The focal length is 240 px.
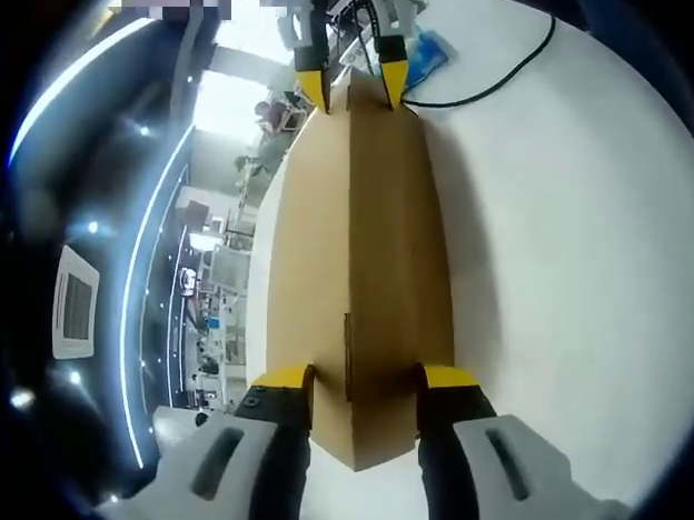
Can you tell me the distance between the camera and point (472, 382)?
80 millimetres

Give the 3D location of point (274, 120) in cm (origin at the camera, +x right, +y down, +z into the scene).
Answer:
(-102.9, -191.5, 270.5)

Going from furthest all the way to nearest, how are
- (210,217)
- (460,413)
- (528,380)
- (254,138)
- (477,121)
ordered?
(254,138) → (210,217) → (477,121) → (528,380) → (460,413)

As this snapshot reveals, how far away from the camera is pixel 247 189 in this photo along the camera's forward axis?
11.627 feet

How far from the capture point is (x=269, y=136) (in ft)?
9.51

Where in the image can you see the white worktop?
(592,216)

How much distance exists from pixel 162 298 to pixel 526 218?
20.499ft

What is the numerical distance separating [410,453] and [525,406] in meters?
0.12

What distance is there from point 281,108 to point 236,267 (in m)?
2.20

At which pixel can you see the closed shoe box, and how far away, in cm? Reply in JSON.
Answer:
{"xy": [364, 271], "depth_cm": 11.7}

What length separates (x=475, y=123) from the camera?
0.16 m

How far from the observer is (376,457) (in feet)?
0.29

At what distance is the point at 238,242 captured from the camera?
344.1cm

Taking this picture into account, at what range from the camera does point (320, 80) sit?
0.15 metres

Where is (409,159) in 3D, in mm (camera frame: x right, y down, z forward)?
(49, -81, 171)

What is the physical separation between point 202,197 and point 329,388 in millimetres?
6289

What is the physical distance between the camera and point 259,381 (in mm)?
90

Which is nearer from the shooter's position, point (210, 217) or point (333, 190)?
point (333, 190)

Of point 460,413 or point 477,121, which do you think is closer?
point 460,413
